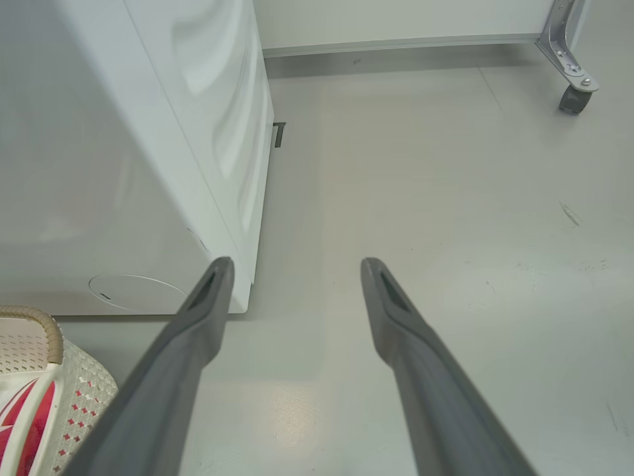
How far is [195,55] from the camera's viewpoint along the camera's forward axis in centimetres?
25.4

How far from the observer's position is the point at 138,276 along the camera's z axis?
296mm

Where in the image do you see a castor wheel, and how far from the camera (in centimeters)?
(571, 100), 59.6 centimeters

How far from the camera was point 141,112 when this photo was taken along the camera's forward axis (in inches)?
6.94

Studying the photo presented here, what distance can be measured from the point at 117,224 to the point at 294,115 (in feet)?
1.61

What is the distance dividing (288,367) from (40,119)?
0.32 meters

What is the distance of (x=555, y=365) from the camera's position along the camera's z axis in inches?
13.98

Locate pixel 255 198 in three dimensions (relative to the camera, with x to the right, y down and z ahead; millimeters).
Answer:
(-85, -54, 444)

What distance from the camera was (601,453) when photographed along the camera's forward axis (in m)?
0.30

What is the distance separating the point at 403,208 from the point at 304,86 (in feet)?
1.30

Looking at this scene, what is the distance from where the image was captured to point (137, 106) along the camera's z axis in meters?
0.17

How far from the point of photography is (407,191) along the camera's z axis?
51.5 cm

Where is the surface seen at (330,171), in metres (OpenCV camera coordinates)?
(0.022, -0.111, 0.548)

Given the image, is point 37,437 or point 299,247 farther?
point 299,247

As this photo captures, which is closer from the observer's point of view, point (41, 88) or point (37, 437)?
point (41, 88)

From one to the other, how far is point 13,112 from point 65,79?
1.68 inches

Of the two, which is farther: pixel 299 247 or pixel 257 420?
pixel 299 247

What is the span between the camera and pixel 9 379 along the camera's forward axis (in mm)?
347
